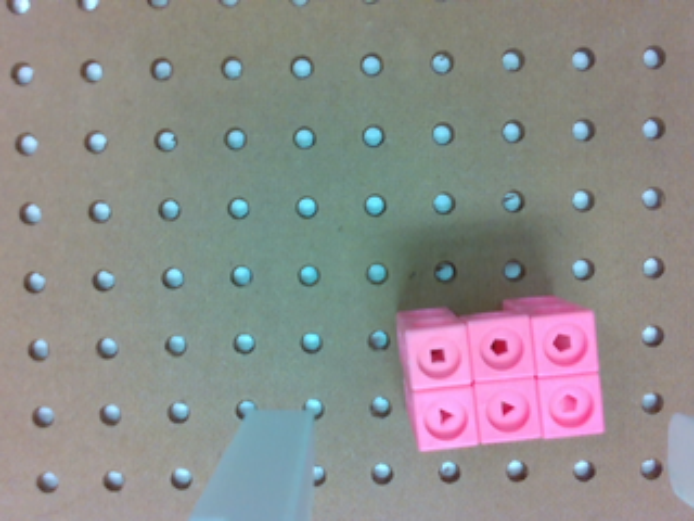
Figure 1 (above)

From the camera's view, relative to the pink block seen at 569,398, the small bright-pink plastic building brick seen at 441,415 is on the left.
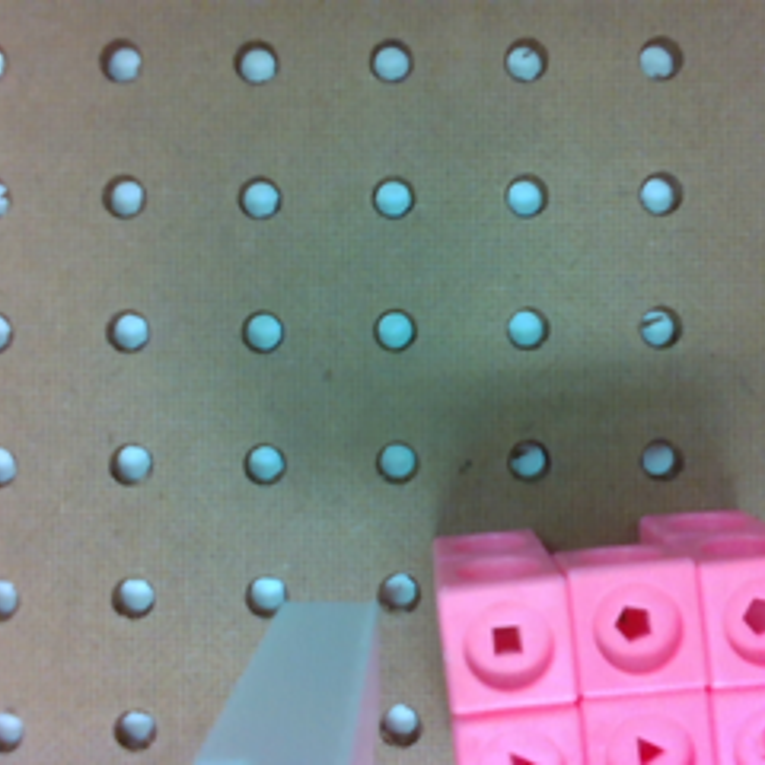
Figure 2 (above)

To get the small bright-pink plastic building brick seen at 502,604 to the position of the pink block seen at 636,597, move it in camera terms 20 mm right, 1 mm up and 1 mm forward.
